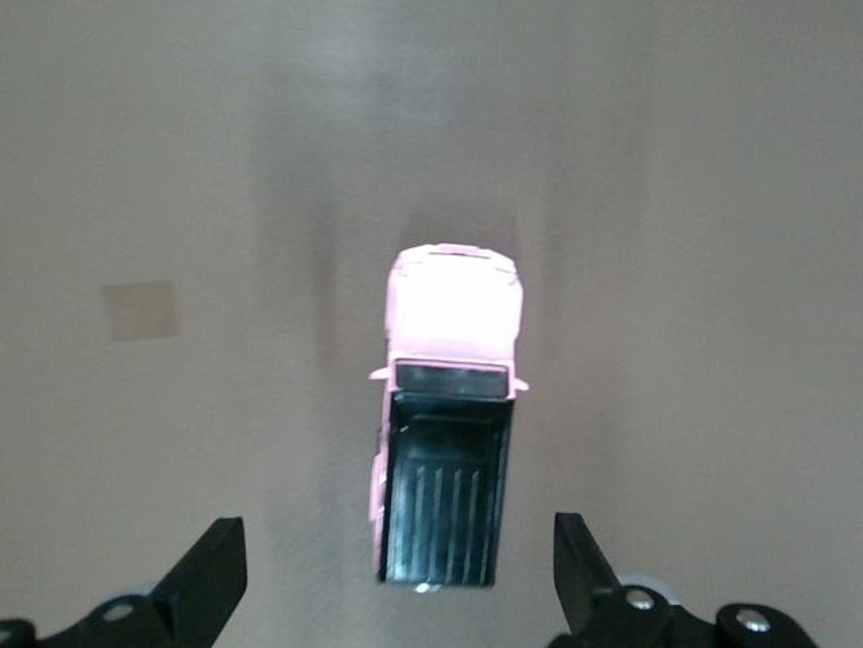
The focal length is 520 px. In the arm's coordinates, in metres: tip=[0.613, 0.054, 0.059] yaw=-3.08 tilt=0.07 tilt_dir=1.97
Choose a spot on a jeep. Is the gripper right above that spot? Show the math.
Jeep: pixel (453, 405)
Where the gripper would land: (404, 500)
Error right in the image ≈ 0.018 m
Error up in the image ≈ 0.033 m
Image right, in the arm's axes = (cos(yaw), sin(yaw)) = (cos(-3.08), sin(-3.08)) = (-0.998, -0.062)
Image up, in the arm's axes = (-sin(yaw), cos(yaw)) = (0.062, -0.998)
Move = error right × image right + error up × image up = 0.018 × (-0.998, -0.062) + 0.033 × (0.062, -0.998) = (-0.016, -0.034) m
New position = tip + move = (0.613, 0.054) + (-0.016, -0.034) = (0.597, 0.020) m
Distance to move = √((-0.016)² + (-0.034)²) = 0.038 m
Lined up (within 0.02 m)? 0.038 ≥ 0.02, so no
